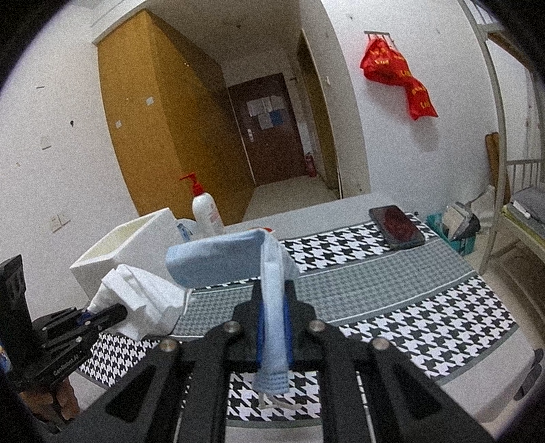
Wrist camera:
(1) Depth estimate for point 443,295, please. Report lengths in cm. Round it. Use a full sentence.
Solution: The estimated depth of point 443,295 from the camera is 21 cm.
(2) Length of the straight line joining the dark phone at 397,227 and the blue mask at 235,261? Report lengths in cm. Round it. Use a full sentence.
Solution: The vector from the dark phone at 397,227 to the blue mask at 235,261 has a length of 36 cm.
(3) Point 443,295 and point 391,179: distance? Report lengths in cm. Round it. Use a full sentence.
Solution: The 3D distance between point 443,295 and point 391,179 comes to 127 cm.
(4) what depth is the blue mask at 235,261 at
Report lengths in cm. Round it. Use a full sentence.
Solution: The camera sees the blue mask at 235,261 at a depth of 13 cm.
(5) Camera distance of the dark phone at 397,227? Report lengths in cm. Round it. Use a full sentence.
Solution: From the lens, the dark phone at 397,227 is about 37 cm away.
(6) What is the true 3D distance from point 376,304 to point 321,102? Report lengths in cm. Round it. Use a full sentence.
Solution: A straight line from point 376,304 to point 321,102 would be 274 cm long.
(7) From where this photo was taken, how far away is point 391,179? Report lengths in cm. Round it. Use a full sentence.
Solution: The estimated depth of point 391,179 from the camera is 124 cm.
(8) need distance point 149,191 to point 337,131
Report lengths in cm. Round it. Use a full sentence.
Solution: Point 337,131 lies at a distance from point 149,191 of about 172 cm.
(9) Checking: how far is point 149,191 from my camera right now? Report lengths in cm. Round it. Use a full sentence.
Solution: Point 149,191 is at a depth of 147 cm.
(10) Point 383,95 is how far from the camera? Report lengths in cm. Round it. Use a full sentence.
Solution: The camera is separated from point 383,95 by 98 cm.
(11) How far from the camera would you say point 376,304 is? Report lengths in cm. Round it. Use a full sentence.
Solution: The distance from the camera to point 376,304 is 25 cm.
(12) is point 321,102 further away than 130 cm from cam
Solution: yep
